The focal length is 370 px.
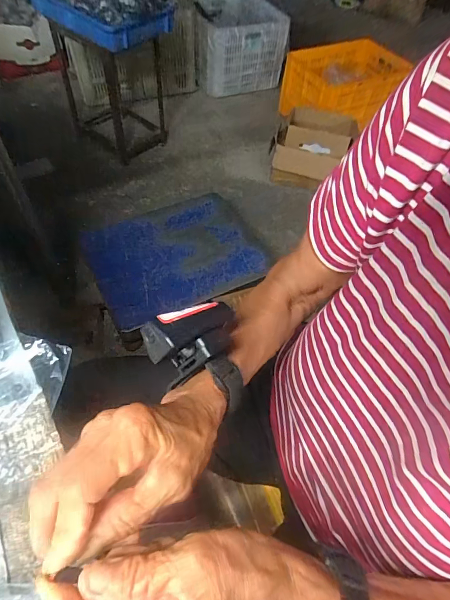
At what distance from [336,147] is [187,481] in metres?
1.468

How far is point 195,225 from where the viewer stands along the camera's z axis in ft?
4.088

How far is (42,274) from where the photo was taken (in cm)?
100.0

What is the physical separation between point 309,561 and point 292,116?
1472 mm

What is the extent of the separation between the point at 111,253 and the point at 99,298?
0.450 ft

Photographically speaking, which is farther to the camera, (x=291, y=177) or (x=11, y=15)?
(x=11, y=15)

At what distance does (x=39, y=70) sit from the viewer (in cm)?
196.7

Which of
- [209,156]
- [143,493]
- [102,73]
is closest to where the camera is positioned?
[143,493]

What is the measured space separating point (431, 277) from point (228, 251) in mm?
977

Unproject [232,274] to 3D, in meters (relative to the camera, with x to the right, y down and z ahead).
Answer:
(0.021, -0.077, 1.122)

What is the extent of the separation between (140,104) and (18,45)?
0.692m

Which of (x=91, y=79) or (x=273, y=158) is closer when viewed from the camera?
(x=273, y=158)

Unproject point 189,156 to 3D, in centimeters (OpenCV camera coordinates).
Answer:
(-15.8, -63.5, 165.9)

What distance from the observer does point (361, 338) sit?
271mm

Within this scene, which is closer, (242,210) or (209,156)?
(242,210)

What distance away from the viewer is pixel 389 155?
23.6 centimetres

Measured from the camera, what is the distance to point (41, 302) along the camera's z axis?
101.2 centimetres

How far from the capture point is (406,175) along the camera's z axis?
8.98 inches

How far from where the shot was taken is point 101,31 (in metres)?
1.138

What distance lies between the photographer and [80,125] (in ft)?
5.536

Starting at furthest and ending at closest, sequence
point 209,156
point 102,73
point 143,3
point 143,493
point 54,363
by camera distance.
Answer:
point 102,73 → point 209,156 → point 143,3 → point 54,363 → point 143,493

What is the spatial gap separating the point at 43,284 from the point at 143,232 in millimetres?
334

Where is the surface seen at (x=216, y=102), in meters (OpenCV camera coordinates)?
(-0.044, -1.013, 1.917)
